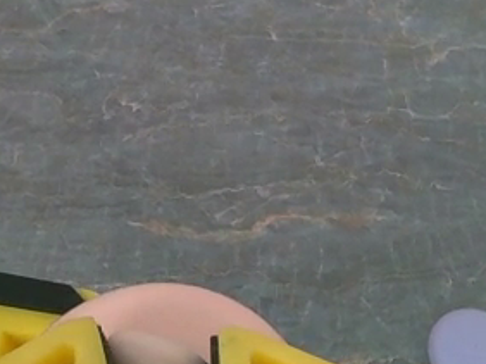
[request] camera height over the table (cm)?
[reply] The camera is at 41.4 centimeters.
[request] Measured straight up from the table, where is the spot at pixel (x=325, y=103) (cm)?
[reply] Its height is 0.0 centimeters.
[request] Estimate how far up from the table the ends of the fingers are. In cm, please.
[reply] The drop is 32.4 centimeters.
